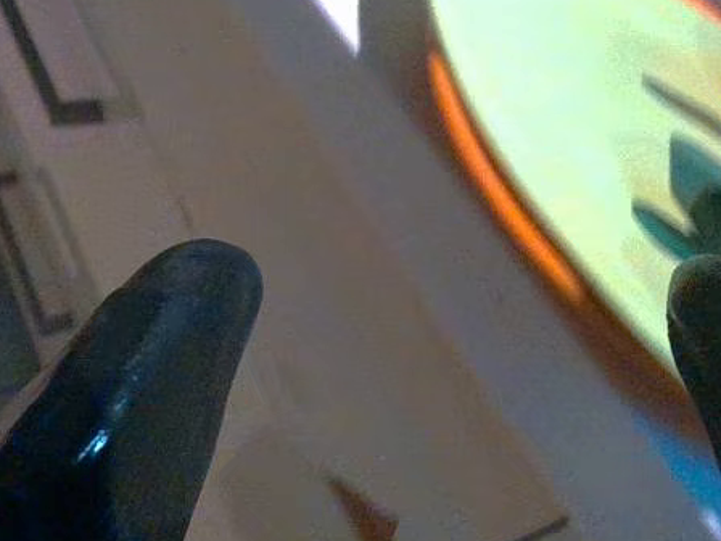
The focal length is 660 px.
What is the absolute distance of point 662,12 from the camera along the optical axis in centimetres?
24.4

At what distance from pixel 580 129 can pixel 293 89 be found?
0.090 meters

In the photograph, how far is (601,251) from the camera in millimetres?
127

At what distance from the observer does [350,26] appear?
17.9cm

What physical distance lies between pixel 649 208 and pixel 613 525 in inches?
2.98

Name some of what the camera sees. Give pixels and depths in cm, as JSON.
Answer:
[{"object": "orange plate", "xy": [504, 198], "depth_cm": 13.2}]

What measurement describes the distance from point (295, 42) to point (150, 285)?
5.32 inches

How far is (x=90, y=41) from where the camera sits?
0.383m

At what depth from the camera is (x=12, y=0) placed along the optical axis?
0.430 meters

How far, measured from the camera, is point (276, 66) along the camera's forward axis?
0.674 ft

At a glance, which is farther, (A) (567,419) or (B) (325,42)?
(B) (325,42)

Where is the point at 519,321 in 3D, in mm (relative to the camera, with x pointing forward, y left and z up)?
(145, -36, -12)

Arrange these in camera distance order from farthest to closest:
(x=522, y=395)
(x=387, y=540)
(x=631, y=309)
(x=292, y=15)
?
(x=387, y=540) > (x=292, y=15) > (x=522, y=395) > (x=631, y=309)

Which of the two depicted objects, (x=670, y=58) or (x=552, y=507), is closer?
(x=552, y=507)

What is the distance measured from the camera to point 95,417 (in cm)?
6.2

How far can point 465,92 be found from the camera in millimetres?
139

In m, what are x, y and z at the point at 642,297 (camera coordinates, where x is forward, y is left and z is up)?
(0.123, -0.055, -0.005)

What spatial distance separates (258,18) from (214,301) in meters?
0.151
